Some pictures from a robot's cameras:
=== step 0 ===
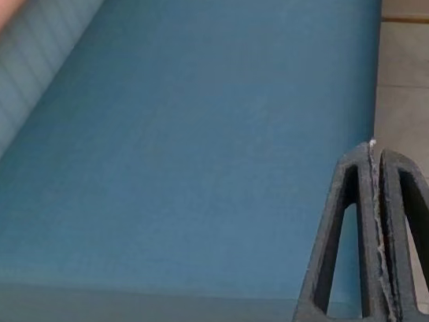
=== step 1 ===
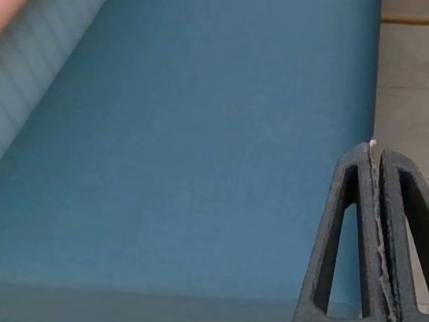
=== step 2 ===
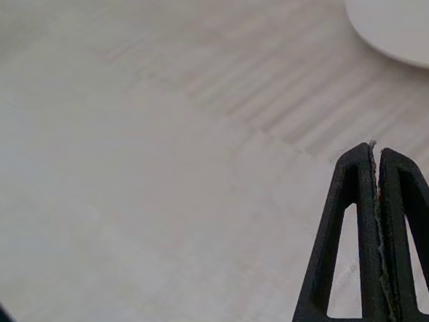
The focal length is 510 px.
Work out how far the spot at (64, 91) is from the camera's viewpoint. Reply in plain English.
Its depth is about 19 inches.

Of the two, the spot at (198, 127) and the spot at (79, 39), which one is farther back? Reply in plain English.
The spot at (79, 39), by depth.

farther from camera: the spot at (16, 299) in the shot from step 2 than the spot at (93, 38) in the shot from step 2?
no

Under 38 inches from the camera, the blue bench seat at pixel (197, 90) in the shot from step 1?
yes

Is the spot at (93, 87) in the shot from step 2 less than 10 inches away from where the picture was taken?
no

